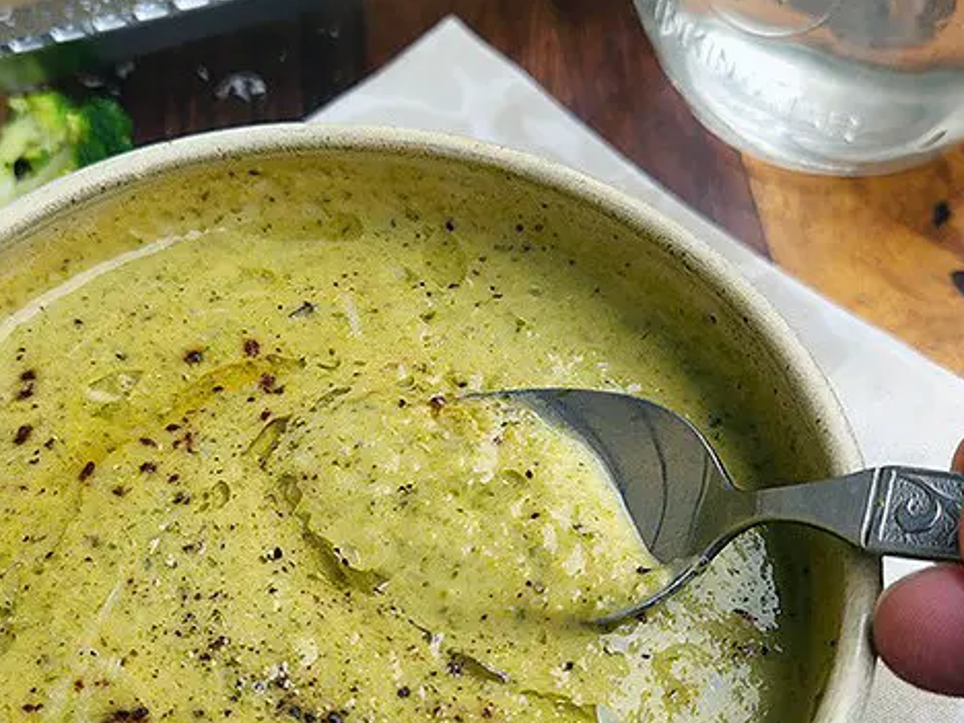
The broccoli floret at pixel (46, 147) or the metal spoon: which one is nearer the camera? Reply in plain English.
The metal spoon is nearer.

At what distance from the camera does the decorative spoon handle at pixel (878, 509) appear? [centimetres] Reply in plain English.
Roughly 33.2 centimetres from the viewpoint.

